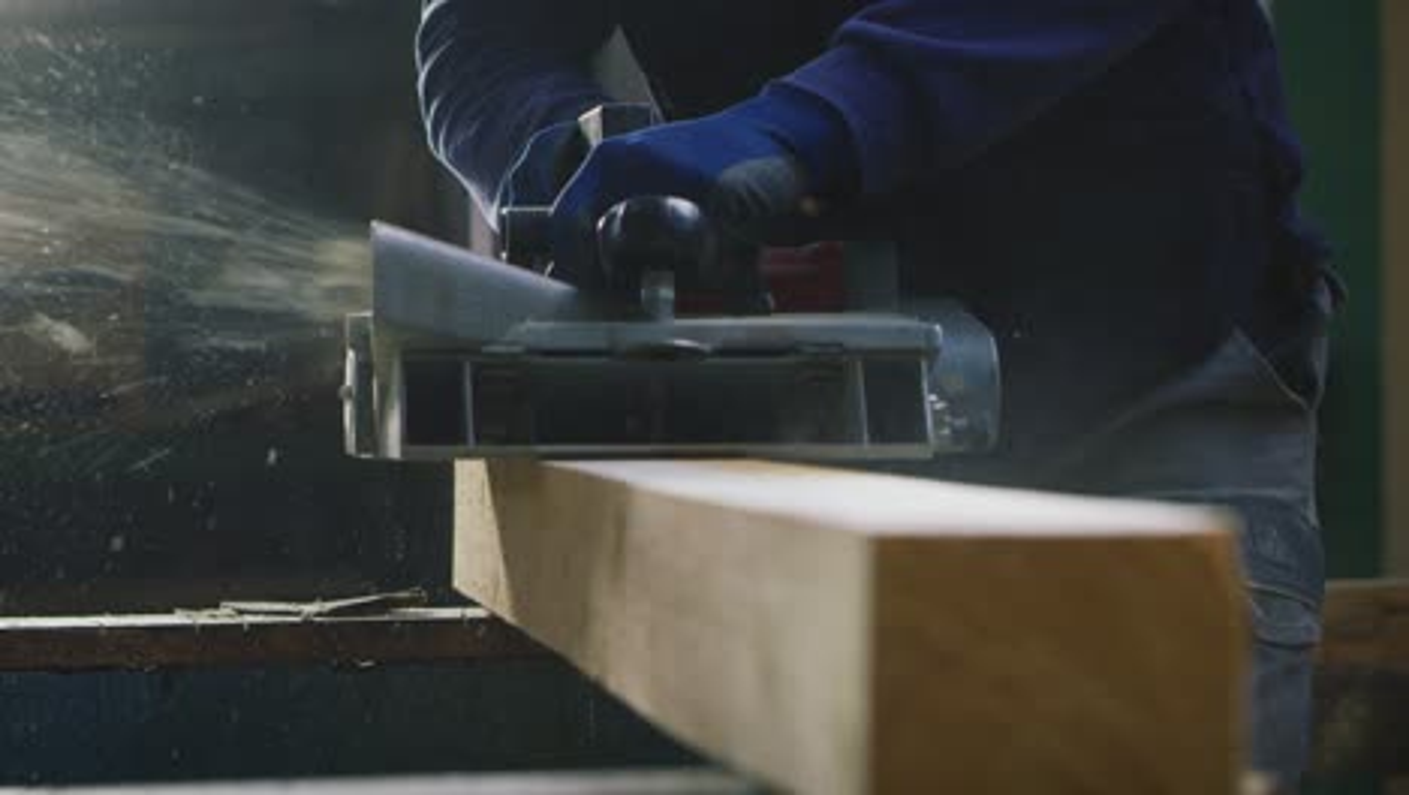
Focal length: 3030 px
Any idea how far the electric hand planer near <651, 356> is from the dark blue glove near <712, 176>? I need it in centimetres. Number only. 13
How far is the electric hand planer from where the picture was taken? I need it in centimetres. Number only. 165
